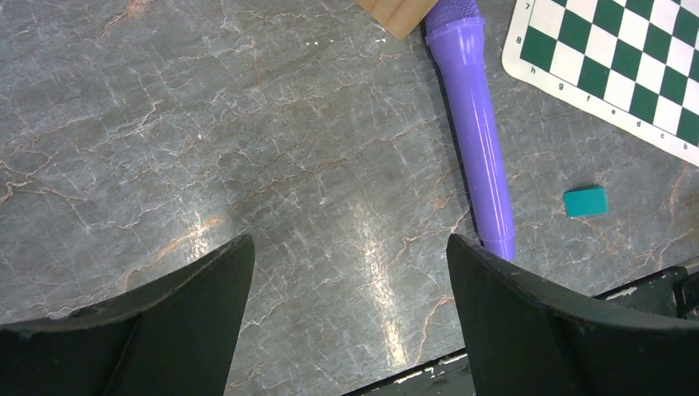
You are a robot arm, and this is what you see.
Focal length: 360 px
With respect to the gripper tips, the lateral displacement of the green-and-white checkered board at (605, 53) is 0.27 meters to the right.
The sideways correction needed to align the end effector with the purple cylinder is 0.08 meters to the right.
The green-and-white checkered board lies ahead of the gripper tips, along the gripper axis, by 0.28 meters.
